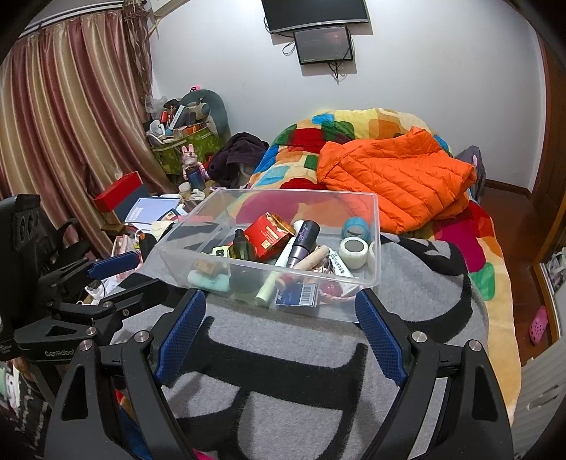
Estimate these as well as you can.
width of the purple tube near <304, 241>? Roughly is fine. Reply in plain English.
To fit around the purple tube near <304, 241>, the fingers should spread 28 millimetres.
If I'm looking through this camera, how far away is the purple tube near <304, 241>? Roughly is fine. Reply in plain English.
The purple tube near <304, 241> has a depth from the camera of 280 millimetres.
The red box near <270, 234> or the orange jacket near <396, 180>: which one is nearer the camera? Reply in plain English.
Between the red box near <270, 234> and the orange jacket near <396, 180>, the one that comes first in depth is the red box.
